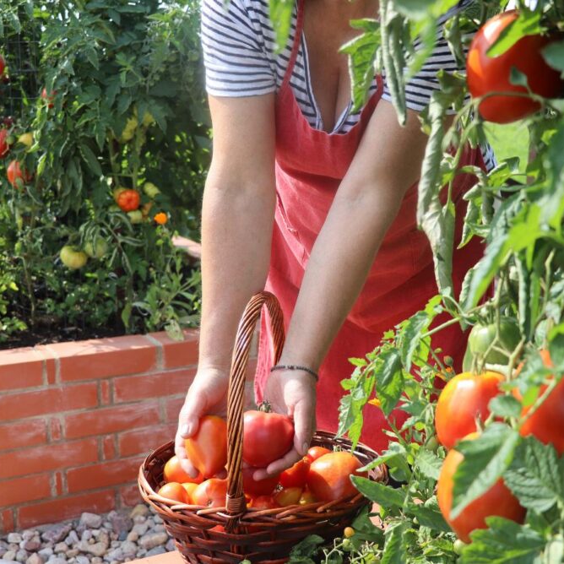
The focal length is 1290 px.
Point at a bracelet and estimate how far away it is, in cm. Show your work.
Pixel: (295, 368)
Edges: (272, 366), (317, 373)
Size in pixels = √((317 - 272)² + (373 - 366)²) = 46 px
True size ≈ 5.9 cm
Distance from the camera = focal length · true size / size in pixels = 1290 · 5.9 / 46 = 165.5 cm
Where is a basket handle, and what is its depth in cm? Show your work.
Pixel: (240, 389)
Edges: (228, 528), (263, 291)
Size in pixels = √((263 - 228)² + (528 - 291)²) = 240 px
True size ≈ 28.1 cm
Distance from the camera = focal length · true size / size in pixels = 1290 · 28.1 / 240 = 151.0 cm
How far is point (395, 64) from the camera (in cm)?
104.8
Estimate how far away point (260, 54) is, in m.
1.79
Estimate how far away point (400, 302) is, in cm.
201.0
